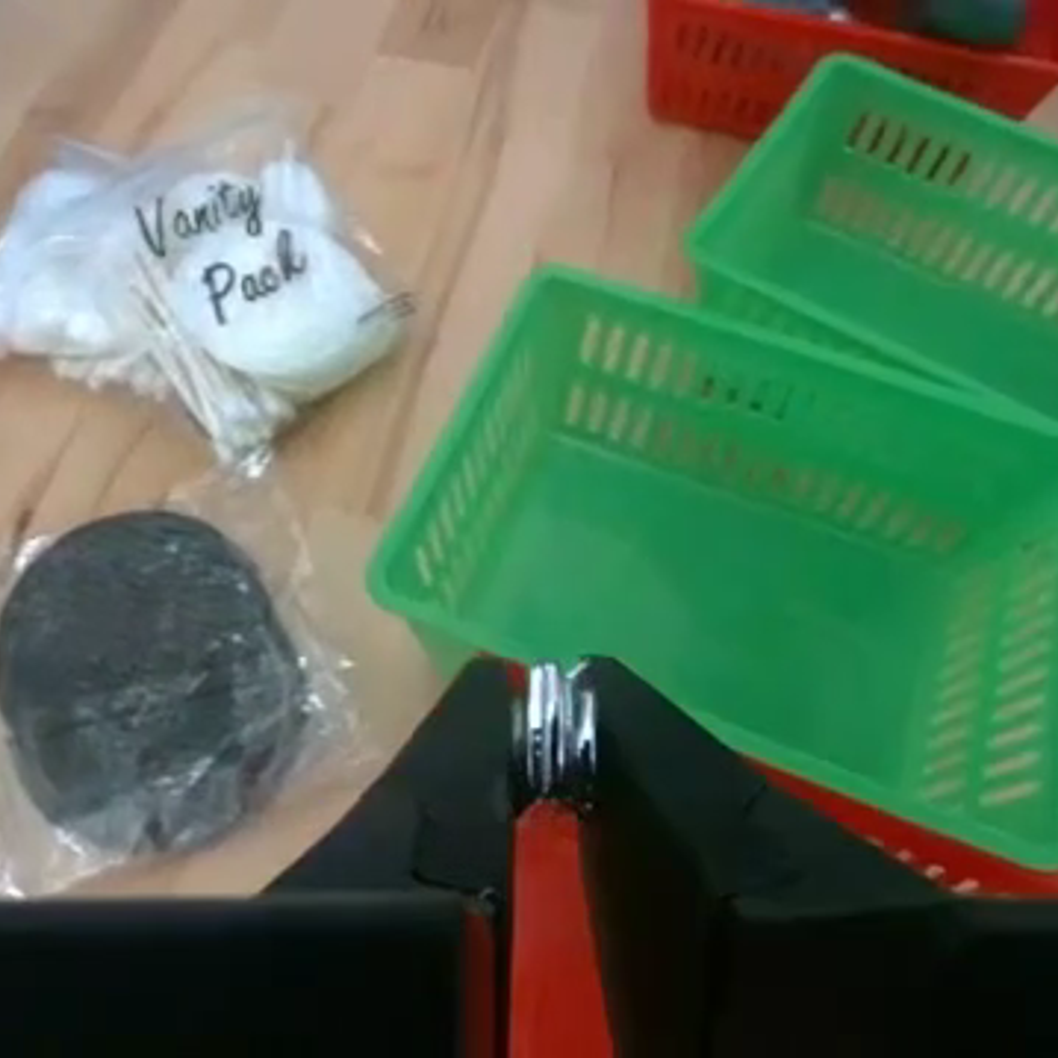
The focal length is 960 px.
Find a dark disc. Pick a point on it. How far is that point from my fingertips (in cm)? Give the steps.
Where the fingertips would meet: at (554, 703), depth: about 11.0 cm
Dark disc: at (148, 670), depth: about 24.6 cm
Ahead = object depth - fingertip depth = 24.6 - 11.0 = 13.6 cm
Right of the fingertips: about -9.2 cm
Down from the fingertips: about 1.6 cm
Total distance = sqrt(ahead^2 + right^2 + down^2) = sqrt(13.6^2 + (-9.2)^2 + 1.6^2) = 16.5 cm
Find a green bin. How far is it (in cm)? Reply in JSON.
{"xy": [726, 508], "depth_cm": 28.8}
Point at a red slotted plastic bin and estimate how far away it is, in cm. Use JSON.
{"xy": [738, 51], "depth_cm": 33.7}
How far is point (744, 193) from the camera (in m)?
0.28
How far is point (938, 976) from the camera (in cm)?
3.7
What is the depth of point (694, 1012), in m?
0.06
